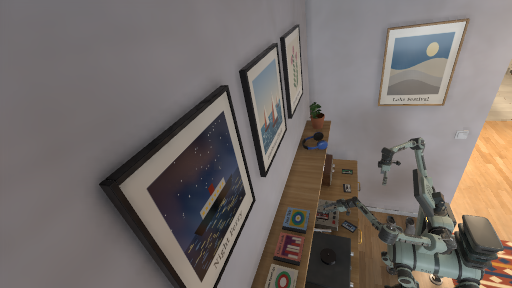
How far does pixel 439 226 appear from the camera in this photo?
1.366m

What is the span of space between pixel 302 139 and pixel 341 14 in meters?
1.009

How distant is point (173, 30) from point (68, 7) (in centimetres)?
20.6

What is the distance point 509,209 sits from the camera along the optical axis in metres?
2.475

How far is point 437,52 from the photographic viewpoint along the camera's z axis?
1.676m

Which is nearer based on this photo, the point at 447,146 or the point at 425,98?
the point at 425,98

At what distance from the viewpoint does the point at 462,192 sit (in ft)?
9.026

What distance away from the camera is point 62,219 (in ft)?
1.023

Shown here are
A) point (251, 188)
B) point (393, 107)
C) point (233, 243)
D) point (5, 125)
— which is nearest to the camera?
point (5, 125)

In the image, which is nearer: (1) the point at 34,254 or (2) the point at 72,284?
(1) the point at 34,254

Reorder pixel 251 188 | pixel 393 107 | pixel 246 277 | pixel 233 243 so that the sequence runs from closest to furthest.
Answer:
pixel 233 243, pixel 251 188, pixel 246 277, pixel 393 107

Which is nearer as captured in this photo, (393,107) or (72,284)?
(72,284)

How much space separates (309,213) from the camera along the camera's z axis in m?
1.261

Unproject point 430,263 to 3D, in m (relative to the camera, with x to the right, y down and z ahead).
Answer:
(1.232, 0.844, 1.610)

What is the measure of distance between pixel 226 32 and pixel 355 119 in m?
1.829

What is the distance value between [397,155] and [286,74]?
1.632 meters

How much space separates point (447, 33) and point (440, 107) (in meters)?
0.587

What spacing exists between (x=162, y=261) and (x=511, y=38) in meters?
2.366

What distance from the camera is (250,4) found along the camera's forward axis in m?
0.846

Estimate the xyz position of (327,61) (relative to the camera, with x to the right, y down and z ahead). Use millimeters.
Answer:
(622, -717, 1983)

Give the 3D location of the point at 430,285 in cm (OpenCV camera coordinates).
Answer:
(154.2, 125.1, 201.6)

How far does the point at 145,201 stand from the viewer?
41.5cm

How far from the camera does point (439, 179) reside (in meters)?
2.250
